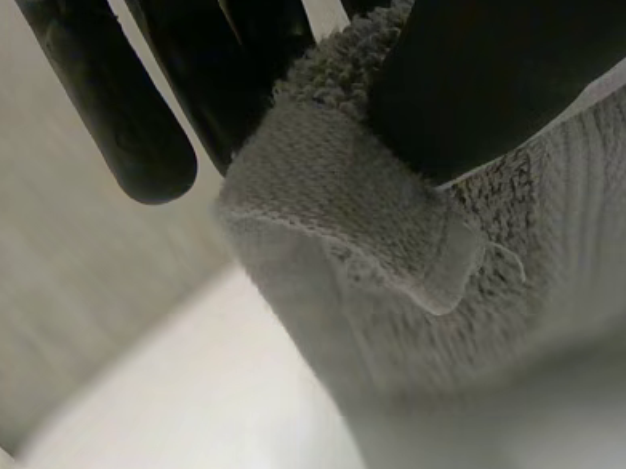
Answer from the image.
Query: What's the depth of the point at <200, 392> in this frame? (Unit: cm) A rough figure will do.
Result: The depth is 52 cm.
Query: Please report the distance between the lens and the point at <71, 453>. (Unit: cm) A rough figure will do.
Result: The camera is 58 cm from the point at <71, 453>.
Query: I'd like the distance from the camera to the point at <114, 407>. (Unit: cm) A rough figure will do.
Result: It's 60 cm away.
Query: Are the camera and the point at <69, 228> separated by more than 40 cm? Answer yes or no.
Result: yes
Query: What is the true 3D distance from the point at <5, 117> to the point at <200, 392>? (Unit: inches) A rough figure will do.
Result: 13 in
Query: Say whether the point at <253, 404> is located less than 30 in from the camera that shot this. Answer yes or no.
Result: yes
